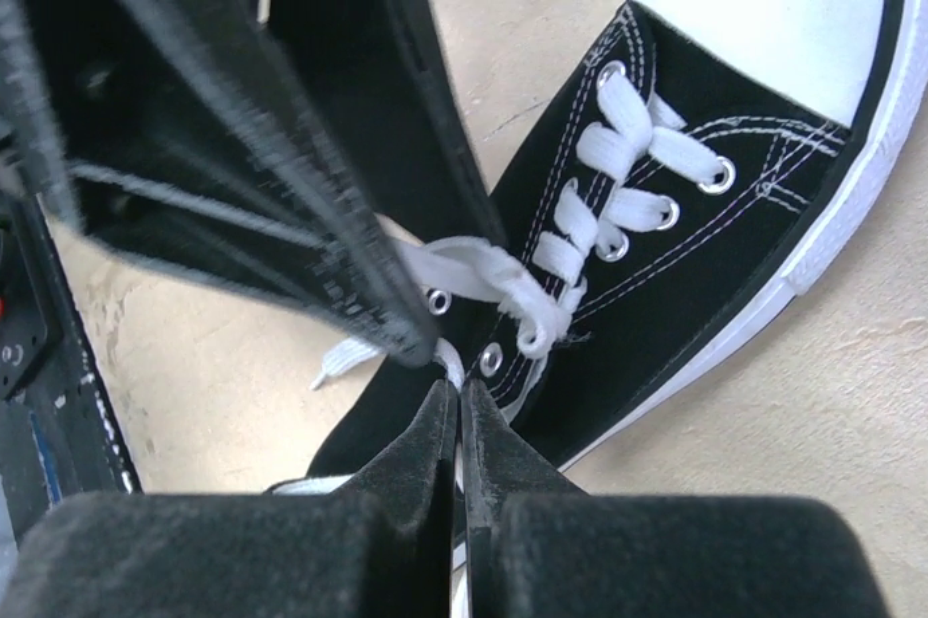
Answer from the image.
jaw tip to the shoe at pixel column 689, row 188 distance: 3.2 in.
